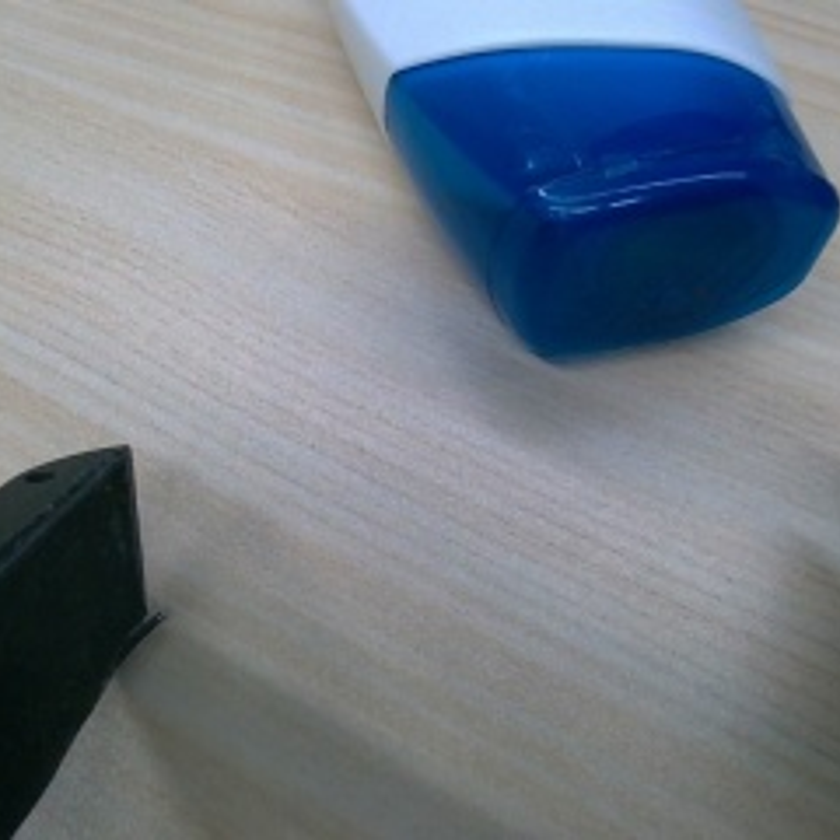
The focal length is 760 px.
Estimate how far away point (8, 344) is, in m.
0.115
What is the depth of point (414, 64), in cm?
10.4
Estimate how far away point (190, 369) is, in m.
0.113
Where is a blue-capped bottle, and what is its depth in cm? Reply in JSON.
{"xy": [589, 124], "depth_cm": 9.2}
